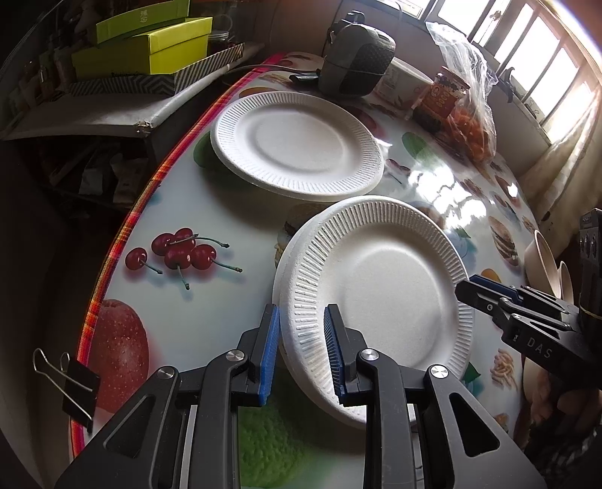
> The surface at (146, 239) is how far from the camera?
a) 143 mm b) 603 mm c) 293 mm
a
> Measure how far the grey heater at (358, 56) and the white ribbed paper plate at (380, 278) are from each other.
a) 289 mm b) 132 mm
a
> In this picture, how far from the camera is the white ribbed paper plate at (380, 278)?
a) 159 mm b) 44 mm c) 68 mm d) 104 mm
a
